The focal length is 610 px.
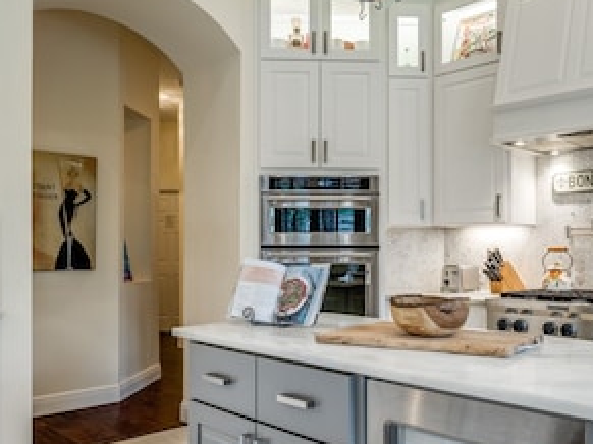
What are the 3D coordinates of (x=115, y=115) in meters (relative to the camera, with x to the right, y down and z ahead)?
(-1.39, -0.84, 5.24)

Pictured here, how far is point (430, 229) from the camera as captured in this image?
14.6 ft

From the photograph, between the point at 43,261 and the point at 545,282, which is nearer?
the point at 545,282

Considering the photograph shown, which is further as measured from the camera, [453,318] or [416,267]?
[416,267]

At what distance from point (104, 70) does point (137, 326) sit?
2.17m

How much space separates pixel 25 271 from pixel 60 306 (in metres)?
1.72

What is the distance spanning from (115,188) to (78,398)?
1647 millimetres

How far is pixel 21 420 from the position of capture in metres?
3.28

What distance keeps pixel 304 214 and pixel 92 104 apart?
2.05 metres

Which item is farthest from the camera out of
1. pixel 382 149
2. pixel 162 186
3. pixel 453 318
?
pixel 162 186

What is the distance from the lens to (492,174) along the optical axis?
3.79 metres

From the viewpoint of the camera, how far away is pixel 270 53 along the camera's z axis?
14.0 feet

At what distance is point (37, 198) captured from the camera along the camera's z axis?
4822 millimetres

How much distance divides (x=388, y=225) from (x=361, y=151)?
1.75 ft

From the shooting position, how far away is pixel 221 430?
2.10 m

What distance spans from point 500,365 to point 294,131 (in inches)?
119

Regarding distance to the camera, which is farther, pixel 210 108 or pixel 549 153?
pixel 210 108

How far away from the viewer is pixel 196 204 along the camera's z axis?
4.66m

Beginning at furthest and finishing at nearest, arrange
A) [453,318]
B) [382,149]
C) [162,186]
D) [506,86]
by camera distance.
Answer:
[162,186], [382,149], [506,86], [453,318]

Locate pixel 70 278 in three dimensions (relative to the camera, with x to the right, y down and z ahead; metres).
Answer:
(-1.67, 0.44, 5.03)

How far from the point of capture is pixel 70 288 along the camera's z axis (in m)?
5.02

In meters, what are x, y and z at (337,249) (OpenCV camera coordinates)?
(0.30, 0.19, 4.17)

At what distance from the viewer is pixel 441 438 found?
1.40 m
